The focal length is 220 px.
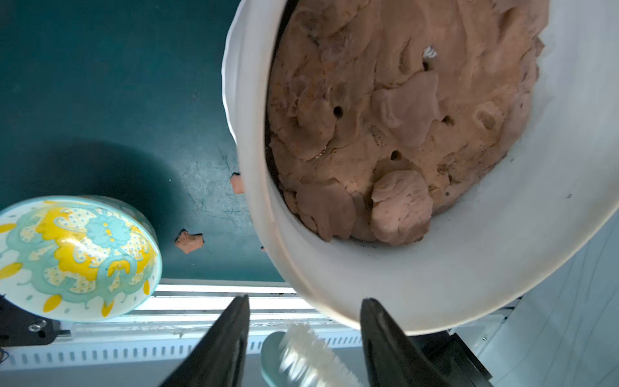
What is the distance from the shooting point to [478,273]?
0.152m

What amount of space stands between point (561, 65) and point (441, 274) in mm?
141

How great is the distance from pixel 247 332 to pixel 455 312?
13.3cm

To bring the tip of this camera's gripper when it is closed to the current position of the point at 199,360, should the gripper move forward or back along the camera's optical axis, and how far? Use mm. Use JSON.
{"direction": "back", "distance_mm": 35}

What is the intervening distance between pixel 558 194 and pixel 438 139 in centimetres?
8.1

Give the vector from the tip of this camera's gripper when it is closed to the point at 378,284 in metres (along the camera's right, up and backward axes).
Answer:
(0.049, -0.012, -0.055)

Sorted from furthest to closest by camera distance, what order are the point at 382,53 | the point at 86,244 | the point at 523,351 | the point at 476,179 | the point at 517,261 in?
the point at 523,351 → the point at 86,244 → the point at 476,179 → the point at 517,261 → the point at 382,53

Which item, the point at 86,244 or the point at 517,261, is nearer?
the point at 517,261

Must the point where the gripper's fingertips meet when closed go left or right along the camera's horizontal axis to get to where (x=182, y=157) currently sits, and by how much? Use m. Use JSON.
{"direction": "left", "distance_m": 0.129}

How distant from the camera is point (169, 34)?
18.5 centimetres

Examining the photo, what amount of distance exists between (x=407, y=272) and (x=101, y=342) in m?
0.400

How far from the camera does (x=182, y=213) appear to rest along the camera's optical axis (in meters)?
0.249

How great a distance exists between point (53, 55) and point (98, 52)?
0.111 ft

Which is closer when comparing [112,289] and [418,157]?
[418,157]

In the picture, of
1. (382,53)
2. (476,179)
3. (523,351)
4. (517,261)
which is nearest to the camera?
(382,53)

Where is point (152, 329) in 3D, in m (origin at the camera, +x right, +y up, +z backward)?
(-0.216, -0.186, -0.303)

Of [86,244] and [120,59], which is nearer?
[120,59]

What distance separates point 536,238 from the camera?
0.142 m

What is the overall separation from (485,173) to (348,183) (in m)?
0.110

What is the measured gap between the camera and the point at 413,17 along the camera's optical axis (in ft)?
0.378

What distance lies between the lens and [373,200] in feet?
0.504

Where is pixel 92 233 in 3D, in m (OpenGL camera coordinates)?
(-0.220, -0.044, -0.222)

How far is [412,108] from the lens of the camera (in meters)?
0.132

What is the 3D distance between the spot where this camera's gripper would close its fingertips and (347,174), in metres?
0.082

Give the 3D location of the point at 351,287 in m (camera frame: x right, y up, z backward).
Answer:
(0.029, -0.060, -0.139)

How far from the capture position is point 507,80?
135mm

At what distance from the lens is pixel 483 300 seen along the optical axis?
14.1cm
